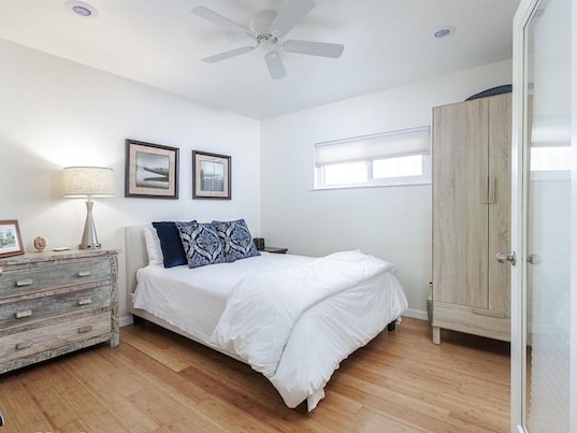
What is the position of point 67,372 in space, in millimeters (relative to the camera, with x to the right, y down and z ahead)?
(-1578, 1112, 2150)

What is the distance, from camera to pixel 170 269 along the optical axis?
283cm

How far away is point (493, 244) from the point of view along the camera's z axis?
233cm

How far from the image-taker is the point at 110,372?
84.6 inches

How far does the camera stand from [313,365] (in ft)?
5.30

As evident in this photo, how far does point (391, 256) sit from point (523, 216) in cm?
221

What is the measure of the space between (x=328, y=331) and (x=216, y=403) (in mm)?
783

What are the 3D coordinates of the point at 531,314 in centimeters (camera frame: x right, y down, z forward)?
(94, 38, 117)

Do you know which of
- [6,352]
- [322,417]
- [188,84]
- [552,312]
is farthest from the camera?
[188,84]

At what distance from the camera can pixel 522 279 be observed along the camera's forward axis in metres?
1.24

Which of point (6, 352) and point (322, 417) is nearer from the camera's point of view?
point (322, 417)

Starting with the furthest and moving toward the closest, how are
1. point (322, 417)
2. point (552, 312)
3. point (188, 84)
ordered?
point (188, 84) > point (322, 417) > point (552, 312)

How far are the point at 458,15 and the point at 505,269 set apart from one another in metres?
1.86

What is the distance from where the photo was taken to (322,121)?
3.95 meters

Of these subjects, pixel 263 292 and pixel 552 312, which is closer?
pixel 552 312

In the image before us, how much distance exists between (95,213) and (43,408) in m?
1.65

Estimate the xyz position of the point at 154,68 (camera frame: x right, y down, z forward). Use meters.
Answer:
(-1.27, -1.41, 2.88)

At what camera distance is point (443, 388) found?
6.30ft

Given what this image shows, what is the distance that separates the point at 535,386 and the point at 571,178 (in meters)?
0.80

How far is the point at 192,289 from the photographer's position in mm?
2359

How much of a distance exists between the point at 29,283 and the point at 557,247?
294 cm

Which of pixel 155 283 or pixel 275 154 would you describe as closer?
pixel 155 283

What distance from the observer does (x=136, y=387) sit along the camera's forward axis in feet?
6.43
